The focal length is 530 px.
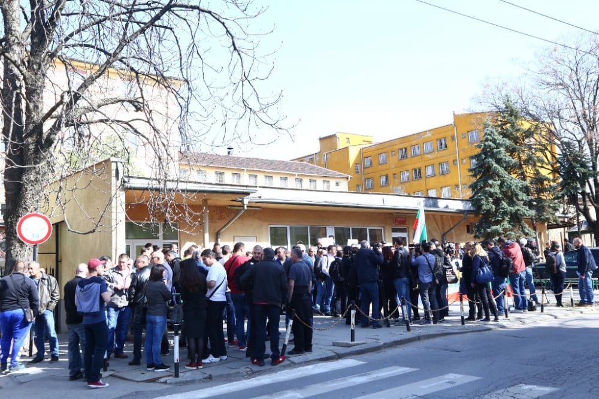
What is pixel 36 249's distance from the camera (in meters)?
10.7

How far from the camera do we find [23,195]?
34.8 ft

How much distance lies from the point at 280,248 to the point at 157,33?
4955mm

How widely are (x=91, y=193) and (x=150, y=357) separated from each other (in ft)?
25.6

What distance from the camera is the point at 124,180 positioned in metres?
13.6

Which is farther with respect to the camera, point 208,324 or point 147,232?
point 147,232

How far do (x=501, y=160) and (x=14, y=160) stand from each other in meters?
26.0

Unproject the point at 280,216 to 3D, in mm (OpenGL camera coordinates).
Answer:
(-790, -693, -21391)

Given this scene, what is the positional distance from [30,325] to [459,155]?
53.9 metres

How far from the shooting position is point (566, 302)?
15508 mm

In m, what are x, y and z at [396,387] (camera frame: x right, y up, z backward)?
(1.27, -2.48, -6.93)

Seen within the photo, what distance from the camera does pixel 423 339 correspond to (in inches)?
421

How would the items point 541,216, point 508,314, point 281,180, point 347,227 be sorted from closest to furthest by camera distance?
point 508,314
point 347,227
point 541,216
point 281,180

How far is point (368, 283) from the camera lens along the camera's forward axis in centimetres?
1169

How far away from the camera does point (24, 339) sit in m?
9.70

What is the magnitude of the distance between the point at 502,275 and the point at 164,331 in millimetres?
8361

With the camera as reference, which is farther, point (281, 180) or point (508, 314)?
point (281, 180)

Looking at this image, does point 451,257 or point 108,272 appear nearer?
point 108,272

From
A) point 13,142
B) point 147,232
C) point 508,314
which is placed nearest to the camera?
point 13,142

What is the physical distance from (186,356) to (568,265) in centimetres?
1582

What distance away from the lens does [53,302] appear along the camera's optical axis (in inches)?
405

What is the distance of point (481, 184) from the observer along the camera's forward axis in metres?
29.5

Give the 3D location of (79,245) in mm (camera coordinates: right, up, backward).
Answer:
(-6521, -1375, -15609)
